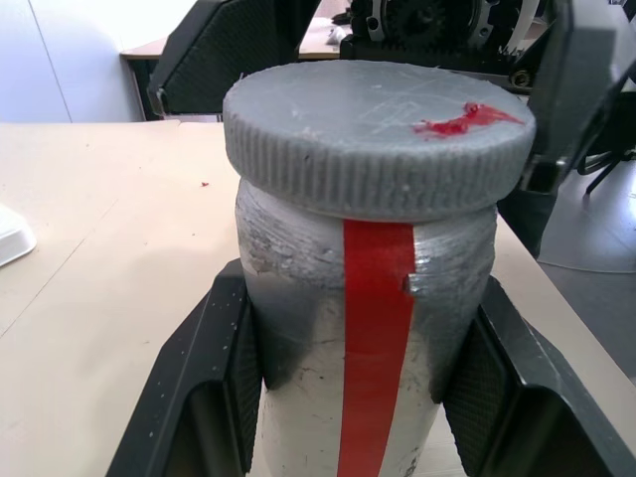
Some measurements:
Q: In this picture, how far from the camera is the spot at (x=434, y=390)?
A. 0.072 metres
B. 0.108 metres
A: A
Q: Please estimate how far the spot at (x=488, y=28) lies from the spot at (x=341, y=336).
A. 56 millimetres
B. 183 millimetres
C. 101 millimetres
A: C
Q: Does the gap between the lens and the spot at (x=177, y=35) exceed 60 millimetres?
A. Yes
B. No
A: A
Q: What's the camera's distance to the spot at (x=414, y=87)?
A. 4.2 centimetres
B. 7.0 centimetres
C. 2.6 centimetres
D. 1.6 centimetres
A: B
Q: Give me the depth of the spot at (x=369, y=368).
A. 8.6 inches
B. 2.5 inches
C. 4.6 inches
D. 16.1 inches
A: B
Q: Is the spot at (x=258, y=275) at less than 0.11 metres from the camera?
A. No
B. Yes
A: B
